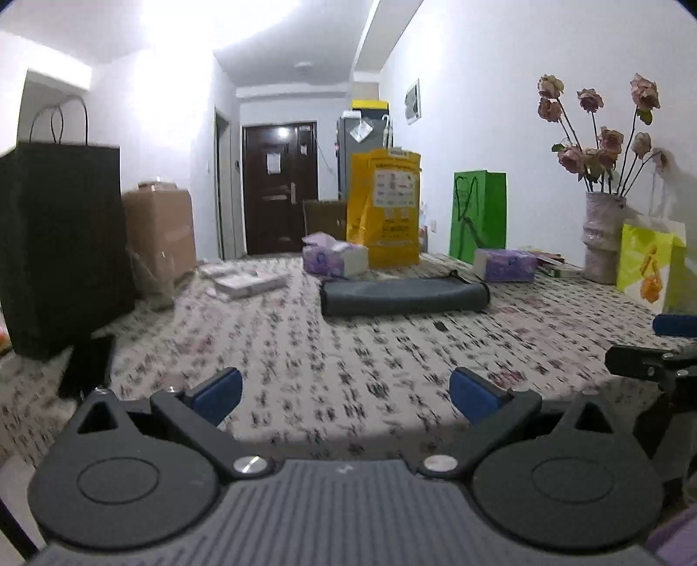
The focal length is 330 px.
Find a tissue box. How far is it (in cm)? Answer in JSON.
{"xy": [327, 256], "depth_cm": 74.8}
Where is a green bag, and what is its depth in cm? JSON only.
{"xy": [478, 224], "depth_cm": 84.2}
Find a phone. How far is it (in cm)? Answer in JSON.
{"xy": [88, 370], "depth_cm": 30.2}
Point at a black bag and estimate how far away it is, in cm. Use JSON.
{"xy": [88, 281], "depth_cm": 40.6}
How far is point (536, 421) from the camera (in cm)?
7.8
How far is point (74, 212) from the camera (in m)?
0.361
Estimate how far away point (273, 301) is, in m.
0.587
